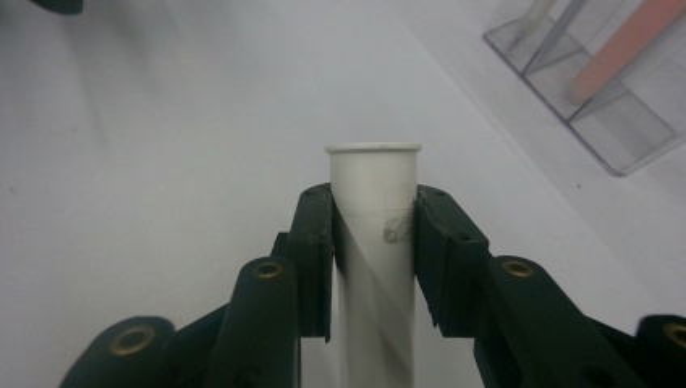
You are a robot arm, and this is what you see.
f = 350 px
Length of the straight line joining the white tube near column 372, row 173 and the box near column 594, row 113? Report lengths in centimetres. 18.2 cm
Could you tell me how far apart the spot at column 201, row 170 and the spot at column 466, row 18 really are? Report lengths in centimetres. 20.7 cm
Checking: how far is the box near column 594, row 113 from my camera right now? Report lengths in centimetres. 19.9 cm
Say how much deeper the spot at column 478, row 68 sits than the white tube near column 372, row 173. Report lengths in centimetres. 14.1 cm
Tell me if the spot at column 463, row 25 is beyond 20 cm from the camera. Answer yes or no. yes
